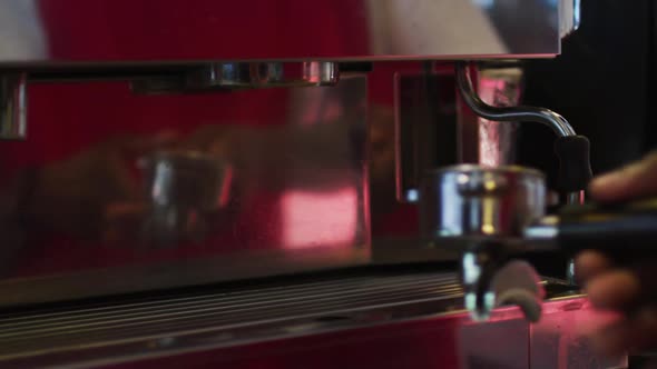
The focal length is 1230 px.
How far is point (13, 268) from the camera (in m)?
1.068
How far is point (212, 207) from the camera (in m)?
1.137
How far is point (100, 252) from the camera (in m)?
1.098
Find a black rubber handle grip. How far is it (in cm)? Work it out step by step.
Pixel: (574, 162)
Opposite edges: (572, 136), (574, 191)
Apparent size = √((574 - 572)² + (191 - 136)²) = 55 px
Real size ≈ 4.5 cm
Depth = focal length · real size / apparent size = 1230 · 4.5 / 55 = 100.6 cm
